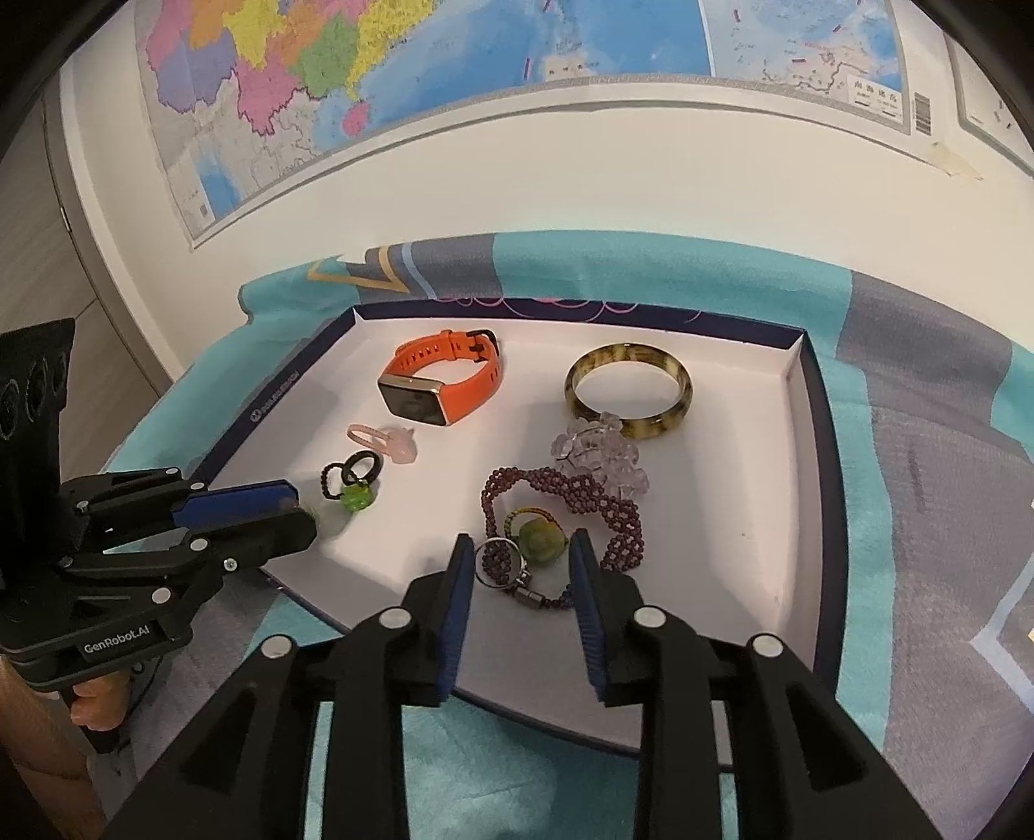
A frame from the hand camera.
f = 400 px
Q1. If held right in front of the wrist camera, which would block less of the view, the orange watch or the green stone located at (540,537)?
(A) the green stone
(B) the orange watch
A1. (A) the green stone

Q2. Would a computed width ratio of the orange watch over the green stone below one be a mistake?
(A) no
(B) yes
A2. (B) yes

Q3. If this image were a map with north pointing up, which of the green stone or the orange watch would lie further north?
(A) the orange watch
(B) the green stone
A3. (A) the orange watch

